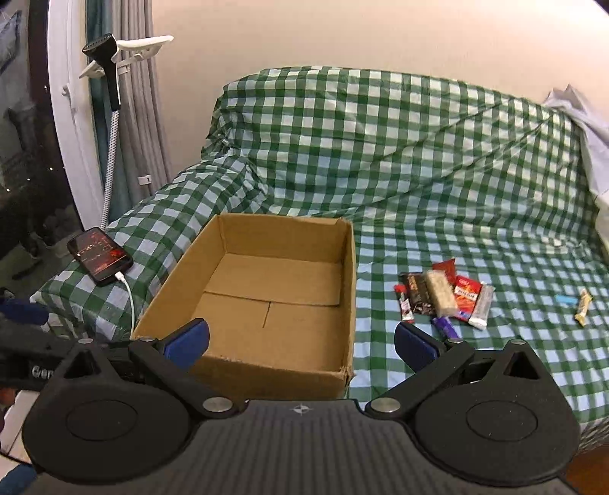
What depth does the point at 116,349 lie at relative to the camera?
0.081 m

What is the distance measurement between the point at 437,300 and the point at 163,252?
50.9 centimetres

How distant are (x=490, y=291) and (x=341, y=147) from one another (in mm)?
538

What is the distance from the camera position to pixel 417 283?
0.557 m

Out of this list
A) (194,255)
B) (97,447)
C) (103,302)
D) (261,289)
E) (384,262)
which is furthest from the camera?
(384,262)

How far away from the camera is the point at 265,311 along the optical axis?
0.492 m

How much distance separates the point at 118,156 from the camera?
783mm

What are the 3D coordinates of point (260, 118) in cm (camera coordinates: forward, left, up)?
(76.7, 12.3, 40.0)

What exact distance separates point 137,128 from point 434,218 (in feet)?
3.496

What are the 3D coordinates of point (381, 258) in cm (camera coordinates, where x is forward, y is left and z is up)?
(65.4, -18.7, -0.8)

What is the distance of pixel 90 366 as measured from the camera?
70mm

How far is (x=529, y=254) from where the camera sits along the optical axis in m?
0.631

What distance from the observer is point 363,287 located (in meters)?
0.585

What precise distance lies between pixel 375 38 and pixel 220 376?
0.982 m

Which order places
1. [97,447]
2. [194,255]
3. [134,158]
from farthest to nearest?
1. [134,158]
2. [194,255]
3. [97,447]

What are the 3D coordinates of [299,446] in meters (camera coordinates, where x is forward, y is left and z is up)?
(0.045, 0.001, -0.036)

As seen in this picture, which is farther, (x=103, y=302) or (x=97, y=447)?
(x=103, y=302)

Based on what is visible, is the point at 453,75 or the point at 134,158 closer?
the point at 453,75

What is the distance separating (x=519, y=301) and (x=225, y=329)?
619 mm

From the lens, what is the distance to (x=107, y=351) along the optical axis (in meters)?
0.078

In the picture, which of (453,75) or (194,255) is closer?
(194,255)

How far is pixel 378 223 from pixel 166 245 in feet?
1.803

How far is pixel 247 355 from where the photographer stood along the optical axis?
16.18 inches
